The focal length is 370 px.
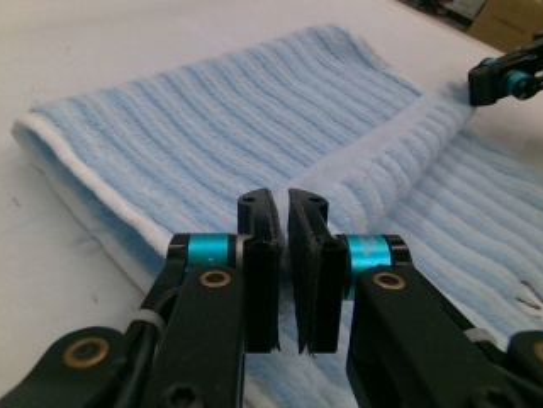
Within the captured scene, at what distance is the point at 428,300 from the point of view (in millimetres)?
68

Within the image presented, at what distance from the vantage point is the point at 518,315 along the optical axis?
0.592 ft

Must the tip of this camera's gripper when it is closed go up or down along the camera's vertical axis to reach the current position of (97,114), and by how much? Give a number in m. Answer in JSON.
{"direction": "up", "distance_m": 0.051}

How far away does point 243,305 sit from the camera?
6.4 cm

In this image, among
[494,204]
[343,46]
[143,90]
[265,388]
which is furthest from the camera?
[343,46]

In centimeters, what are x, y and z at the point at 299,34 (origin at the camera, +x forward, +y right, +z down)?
(29.3, 2.2, -13.4)

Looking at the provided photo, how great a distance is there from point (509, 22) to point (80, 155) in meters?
3.111

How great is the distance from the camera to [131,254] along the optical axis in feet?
0.434

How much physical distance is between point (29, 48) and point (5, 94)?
2.05 inches

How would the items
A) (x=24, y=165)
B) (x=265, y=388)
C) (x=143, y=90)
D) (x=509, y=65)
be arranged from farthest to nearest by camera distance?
(x=509, y=65) > (x=143, y=90) > (x=24, y=165) > (x=265, y=388)

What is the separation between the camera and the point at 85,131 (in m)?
0.165

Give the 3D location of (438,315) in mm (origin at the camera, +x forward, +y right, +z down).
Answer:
(64, 28, 19)

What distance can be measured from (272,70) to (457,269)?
0.568ft

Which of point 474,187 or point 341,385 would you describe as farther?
point 474,187

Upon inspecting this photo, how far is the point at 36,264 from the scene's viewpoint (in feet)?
0.426

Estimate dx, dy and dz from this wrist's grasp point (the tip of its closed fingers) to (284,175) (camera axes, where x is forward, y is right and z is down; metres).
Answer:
(0.081, 0.006, -0.022)

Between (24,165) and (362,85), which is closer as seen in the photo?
(24,165)

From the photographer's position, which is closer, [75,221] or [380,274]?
[380,274]

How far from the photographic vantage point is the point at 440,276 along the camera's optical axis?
18.3 cm

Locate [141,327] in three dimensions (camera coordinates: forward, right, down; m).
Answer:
(0.061, -0.022, 0.021)

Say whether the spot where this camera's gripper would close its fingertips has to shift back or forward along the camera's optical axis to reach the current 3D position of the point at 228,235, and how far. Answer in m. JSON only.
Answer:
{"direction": "back", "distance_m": 0.028}

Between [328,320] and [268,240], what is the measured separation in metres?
0.022

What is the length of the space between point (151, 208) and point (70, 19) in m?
0.199

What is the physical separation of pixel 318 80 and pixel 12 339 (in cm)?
24.4

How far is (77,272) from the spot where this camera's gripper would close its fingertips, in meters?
0.078

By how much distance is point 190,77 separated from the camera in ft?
0.734

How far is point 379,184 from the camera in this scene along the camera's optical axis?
0.601ft
